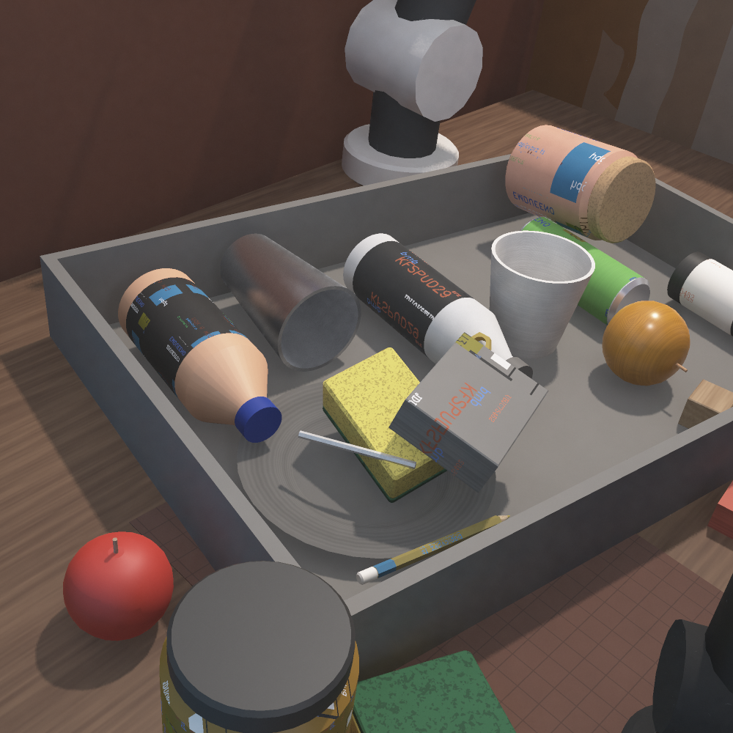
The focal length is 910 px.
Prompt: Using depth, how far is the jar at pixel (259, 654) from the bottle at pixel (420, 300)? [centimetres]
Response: ~40.8 cm

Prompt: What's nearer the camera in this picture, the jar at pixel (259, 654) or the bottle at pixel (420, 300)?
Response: Going with the jar.

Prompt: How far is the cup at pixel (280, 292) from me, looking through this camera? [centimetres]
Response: Roughly 69.9 cm from the viewpoint.

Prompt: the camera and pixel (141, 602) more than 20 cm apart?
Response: yes

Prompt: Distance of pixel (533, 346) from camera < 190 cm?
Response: yes

